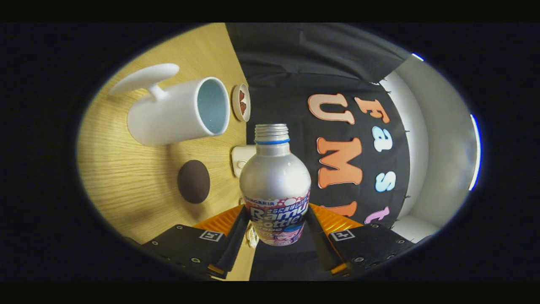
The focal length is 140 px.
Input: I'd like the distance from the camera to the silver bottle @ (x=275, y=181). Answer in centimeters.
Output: 10.2 cm
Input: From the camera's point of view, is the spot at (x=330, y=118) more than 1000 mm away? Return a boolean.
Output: false
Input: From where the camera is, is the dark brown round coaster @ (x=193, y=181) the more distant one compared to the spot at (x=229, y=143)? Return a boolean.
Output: false
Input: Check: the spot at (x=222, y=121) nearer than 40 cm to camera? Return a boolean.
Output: true
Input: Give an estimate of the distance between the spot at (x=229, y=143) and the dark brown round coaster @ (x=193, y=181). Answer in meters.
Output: 0.213 m
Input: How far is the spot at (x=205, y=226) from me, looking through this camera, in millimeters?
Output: 90 mm
